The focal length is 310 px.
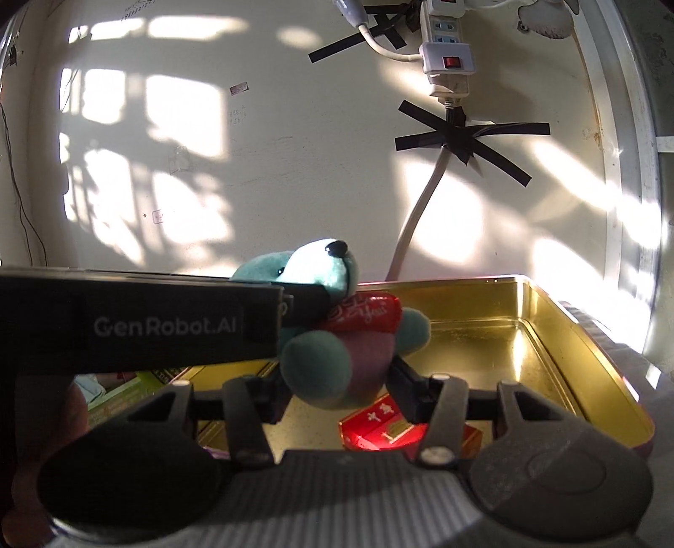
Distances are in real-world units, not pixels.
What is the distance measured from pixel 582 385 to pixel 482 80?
1.295ft

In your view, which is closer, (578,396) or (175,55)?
(578,396)

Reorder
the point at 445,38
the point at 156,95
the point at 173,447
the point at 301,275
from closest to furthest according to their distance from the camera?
the point at 173,447
the point at 301,275
the point at 445,38
the point at 156,95

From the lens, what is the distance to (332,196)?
1.382ft

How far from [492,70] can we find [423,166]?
0.188m

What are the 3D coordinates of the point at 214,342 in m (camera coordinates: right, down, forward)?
(-0.029, 0.011, 0.064)

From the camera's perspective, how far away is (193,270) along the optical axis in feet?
1.622

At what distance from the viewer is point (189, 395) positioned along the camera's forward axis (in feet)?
0.257

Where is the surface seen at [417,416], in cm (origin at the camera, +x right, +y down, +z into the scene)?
(2.4, 4.2, 9.6)

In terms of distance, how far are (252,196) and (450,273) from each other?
1.019 ft

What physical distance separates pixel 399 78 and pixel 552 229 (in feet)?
1.007

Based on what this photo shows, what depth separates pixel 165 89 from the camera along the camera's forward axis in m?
0.397

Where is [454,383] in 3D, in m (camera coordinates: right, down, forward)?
(0.034, 0.029, 0.092)

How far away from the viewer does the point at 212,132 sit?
414mm

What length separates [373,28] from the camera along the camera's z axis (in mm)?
332

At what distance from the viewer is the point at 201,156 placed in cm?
42.9

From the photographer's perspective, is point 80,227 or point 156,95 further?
point 80,227

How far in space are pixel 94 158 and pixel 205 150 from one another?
0.310 meters

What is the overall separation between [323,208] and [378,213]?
0.253 feet

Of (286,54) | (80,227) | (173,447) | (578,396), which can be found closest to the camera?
(173,447)

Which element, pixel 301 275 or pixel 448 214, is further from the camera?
pixel 448 214

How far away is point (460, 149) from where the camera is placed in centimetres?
36.9

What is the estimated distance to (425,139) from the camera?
1.228 ft
